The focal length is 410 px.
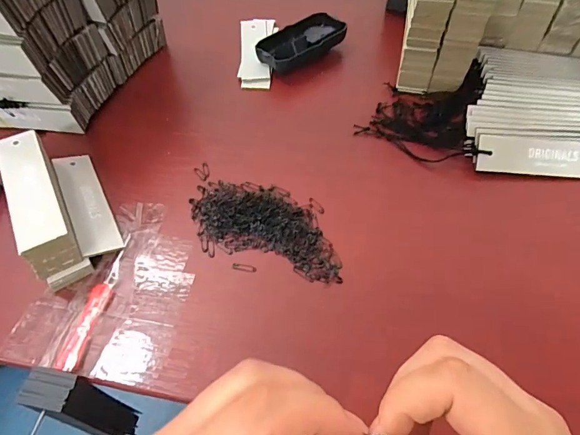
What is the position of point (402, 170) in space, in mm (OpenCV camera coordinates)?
(104, -43, 385)

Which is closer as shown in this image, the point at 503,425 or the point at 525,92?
the point at 503,425

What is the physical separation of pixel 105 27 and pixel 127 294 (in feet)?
0.922

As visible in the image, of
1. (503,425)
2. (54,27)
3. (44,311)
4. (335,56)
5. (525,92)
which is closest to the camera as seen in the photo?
(503,425)

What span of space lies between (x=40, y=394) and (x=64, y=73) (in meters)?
0.277

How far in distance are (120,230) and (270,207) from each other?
125mm

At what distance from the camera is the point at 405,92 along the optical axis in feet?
1.455

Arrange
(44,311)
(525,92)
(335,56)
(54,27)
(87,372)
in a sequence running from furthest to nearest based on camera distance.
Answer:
1. (335,56)
2. (525,92)
3. (54,27)
4. (44,311)
5. (87,372)

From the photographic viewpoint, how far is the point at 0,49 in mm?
343

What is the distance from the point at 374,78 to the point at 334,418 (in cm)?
49.0

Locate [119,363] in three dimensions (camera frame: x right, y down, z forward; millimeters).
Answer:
(-117, 100, 285)

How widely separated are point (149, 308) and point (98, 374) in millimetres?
53

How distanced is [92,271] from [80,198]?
73 millimetres

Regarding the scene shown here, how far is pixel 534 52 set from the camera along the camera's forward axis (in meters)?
0.439

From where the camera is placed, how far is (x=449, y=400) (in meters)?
0.148

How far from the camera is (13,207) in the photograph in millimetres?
300

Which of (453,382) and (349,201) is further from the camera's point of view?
(349,201)

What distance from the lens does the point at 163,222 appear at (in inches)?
13.94

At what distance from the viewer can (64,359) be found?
283 millimetres

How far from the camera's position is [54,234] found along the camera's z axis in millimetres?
288

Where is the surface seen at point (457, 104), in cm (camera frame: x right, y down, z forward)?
(16.7, -11.3, 41.3)

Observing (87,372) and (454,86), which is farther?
(454,86)

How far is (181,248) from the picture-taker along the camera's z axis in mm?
339
